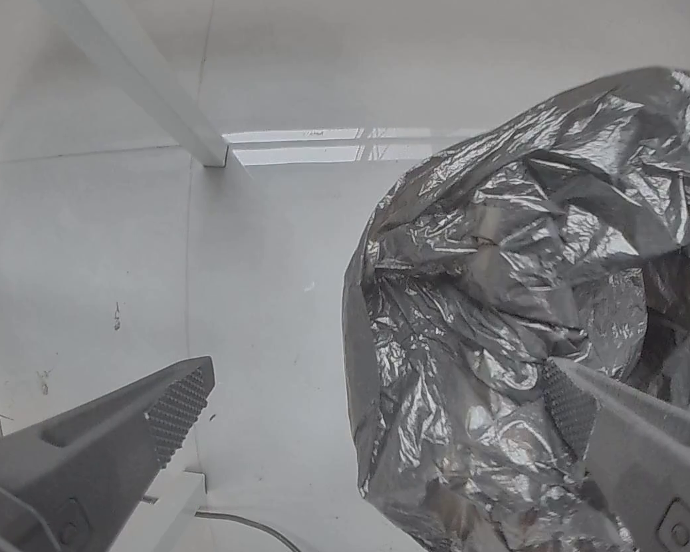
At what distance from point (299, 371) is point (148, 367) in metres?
0.154

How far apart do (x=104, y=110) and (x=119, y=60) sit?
263mm

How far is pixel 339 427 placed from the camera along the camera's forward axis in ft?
1.081

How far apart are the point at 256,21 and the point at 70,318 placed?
0.403 meters

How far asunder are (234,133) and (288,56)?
0.363 ft

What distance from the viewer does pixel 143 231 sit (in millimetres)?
329

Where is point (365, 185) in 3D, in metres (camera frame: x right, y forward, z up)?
(0.021, 0.337, 0.090)

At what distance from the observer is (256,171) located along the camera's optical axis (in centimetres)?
33.4

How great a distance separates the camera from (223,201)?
33.2cm

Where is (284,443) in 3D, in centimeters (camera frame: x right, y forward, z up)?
(-5.8, 32.6, -16.3)

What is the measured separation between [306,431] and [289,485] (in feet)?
0.202

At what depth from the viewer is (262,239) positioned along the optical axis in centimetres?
33.3

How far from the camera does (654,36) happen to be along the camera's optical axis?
1.161 feet

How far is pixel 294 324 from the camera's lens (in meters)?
0.332

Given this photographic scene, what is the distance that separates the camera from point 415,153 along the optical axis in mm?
341

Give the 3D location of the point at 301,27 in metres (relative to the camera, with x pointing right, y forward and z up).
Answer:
(-0.057, 0.337, 0.289)

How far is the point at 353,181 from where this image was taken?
33.7 centimetres

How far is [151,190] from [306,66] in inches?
8.59
